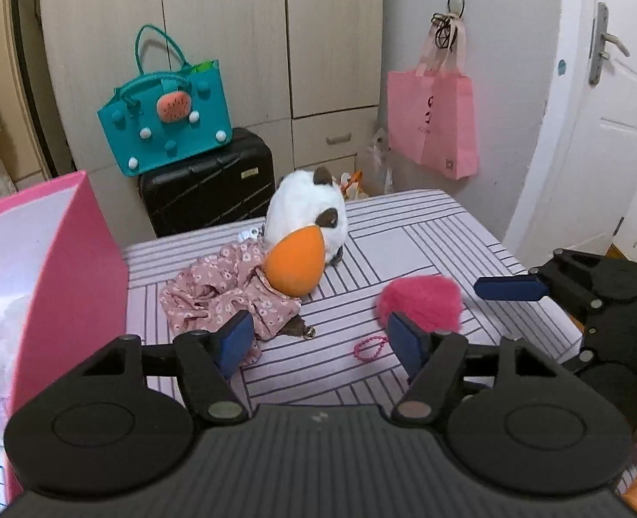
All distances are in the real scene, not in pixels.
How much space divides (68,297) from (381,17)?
1.152 meters

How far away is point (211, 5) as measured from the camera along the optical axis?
0.633 m

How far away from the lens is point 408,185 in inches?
41.75

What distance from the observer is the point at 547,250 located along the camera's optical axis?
867 millimetres

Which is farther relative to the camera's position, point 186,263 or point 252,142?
point 252,142

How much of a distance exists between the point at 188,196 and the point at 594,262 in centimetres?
78.9

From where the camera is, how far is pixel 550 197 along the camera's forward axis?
690 millimetres

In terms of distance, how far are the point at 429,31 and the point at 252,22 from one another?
493 millimetres

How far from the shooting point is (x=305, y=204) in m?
0.244

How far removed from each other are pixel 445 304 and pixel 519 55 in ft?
2.161

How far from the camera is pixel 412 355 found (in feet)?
0.354

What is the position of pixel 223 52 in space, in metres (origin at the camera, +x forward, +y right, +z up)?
(0.742, -0.268, 0.576)

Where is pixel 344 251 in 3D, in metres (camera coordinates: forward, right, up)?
(0.298, 0.024, 0.007)

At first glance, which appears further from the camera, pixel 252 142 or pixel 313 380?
pixel 252 142

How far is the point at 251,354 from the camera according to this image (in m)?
0.212

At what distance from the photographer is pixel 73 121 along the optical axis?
2.107 ft

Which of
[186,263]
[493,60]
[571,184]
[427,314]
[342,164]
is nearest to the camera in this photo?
[427,314]

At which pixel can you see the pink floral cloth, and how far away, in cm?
(224, 299), 20.4 cm
